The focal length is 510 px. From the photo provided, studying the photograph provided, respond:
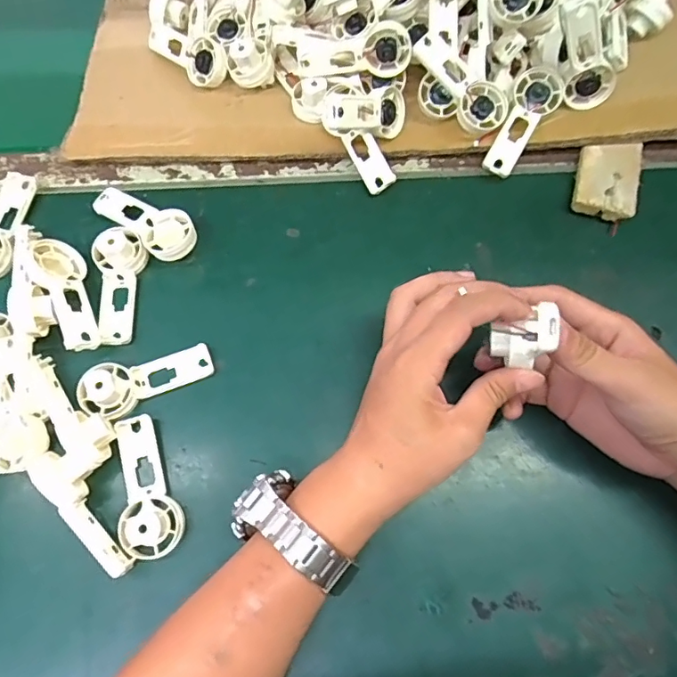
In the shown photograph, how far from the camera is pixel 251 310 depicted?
0.399 metres

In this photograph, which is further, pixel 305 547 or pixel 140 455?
pixel 140 455

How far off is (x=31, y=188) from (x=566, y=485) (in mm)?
482

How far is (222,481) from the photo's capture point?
1.180 ft

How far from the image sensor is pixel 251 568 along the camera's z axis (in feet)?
0.941

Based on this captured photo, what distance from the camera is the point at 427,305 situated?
0.314m

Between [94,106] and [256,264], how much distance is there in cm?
21.7

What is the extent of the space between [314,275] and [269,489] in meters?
0.176

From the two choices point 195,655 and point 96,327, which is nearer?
point 195,655

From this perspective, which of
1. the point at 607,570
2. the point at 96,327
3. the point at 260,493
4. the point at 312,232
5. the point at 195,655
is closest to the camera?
the point at 195,655

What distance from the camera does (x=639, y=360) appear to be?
0.975ft

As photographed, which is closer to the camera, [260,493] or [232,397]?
[260,493]

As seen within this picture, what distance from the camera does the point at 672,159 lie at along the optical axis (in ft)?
1.447

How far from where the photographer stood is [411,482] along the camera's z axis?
0.292 metres

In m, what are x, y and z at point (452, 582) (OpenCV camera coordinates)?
(0.075, 0.161, 0.341)

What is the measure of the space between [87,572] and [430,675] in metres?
0.229

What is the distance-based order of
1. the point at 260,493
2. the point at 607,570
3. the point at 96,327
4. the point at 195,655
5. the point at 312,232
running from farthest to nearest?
the point at 312,232, the point at 96,327, the point at 607,570, the point at 260,493, the point at 195,655

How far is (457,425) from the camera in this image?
0.297 metres

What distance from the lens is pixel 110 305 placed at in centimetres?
39.9

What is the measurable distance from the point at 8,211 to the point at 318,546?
0.369m

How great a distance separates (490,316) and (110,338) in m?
0.276

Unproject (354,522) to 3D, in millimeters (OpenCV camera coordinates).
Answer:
(9, 105, 293)

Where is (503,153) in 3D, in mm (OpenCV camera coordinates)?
(138, -154, 428)
